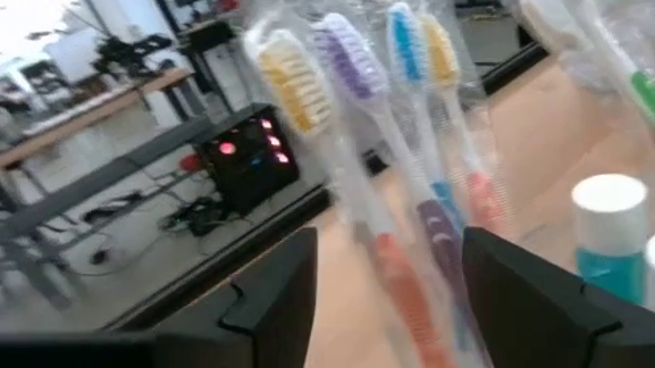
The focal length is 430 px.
[request] Report the depth value at the point at (118, 322). Measure in inches. No need to be exact. Number only.
[reply] 14
[request] Report the depth value at the point at (287, 102). Measure in inches. No need to be exact. Number only.
[reply] 5
[request] Report the depth value at the point at (310, 76). Measure in inches. No need to be exact. Number only.
[reply] 5
[request] Report the depth value at the point at (507, 261). Measure in inches. No need to be exact. Number only.
[reply] 3
